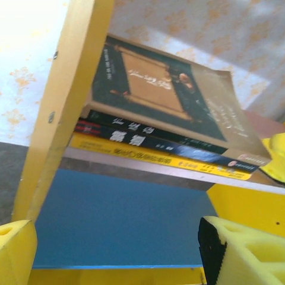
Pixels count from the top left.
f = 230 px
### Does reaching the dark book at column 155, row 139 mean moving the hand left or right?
Right, as far as I can tell.

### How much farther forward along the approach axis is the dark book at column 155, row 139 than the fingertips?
I'd say 11.6cm.

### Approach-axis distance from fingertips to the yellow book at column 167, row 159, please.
12.1cm ahead.

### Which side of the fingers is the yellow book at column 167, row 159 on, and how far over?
About 4.5cm to the right.

